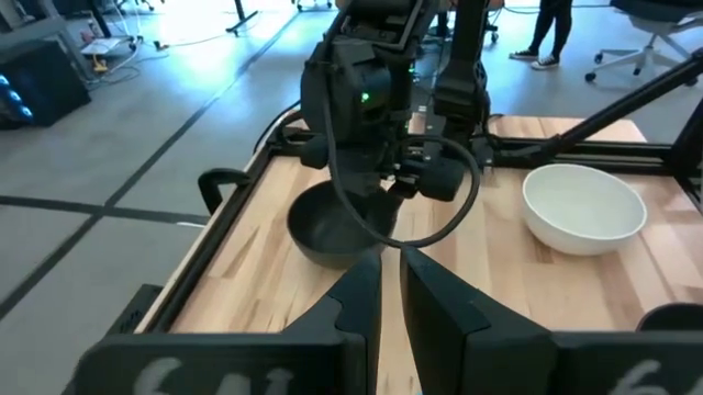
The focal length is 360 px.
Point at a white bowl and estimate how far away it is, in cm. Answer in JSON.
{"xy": [584, 207], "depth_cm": 52.3}
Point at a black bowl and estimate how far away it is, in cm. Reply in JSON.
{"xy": [327, 235], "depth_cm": 52.7}
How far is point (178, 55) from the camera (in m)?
3.877
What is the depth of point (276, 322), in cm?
45.4
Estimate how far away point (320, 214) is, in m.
0.533
